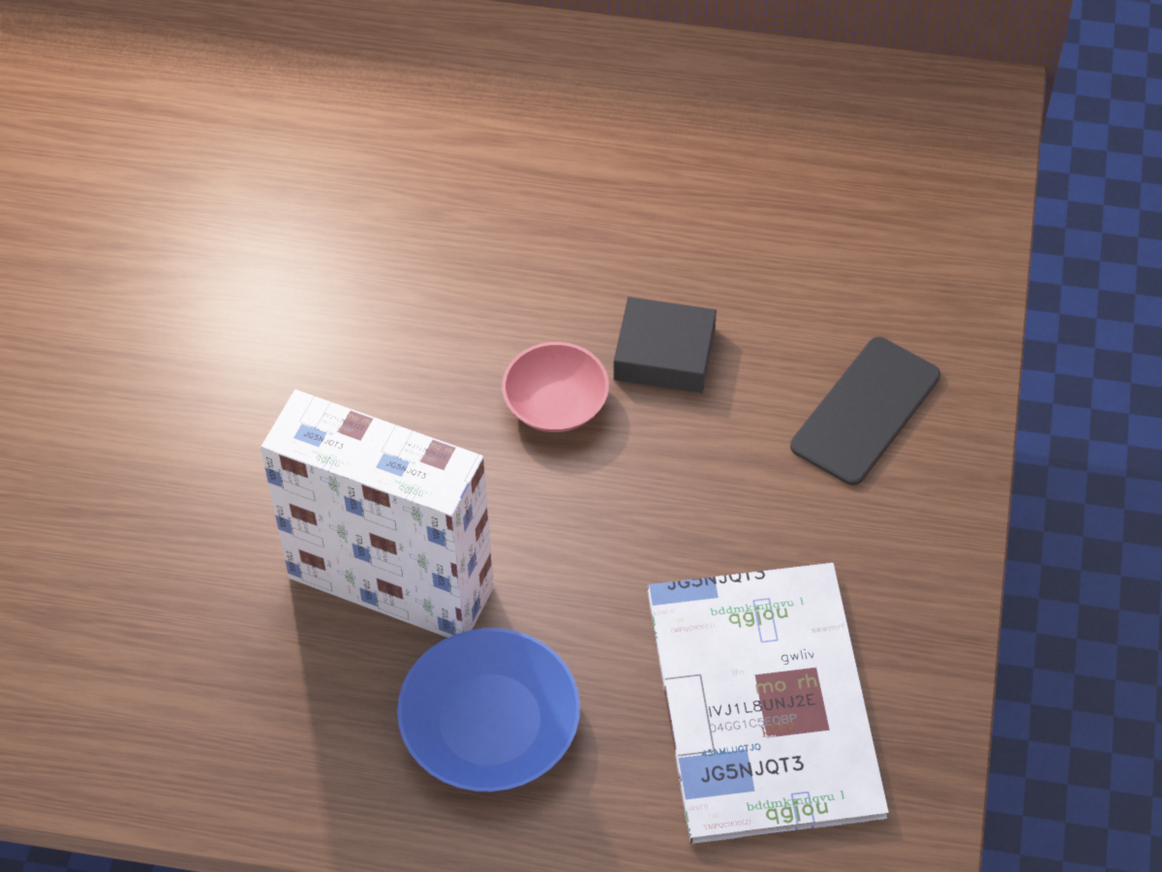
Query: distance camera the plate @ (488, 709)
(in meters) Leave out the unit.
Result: 1.93
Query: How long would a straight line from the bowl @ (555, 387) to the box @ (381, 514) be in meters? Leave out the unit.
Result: 0.31
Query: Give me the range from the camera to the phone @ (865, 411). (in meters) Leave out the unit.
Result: 2.08
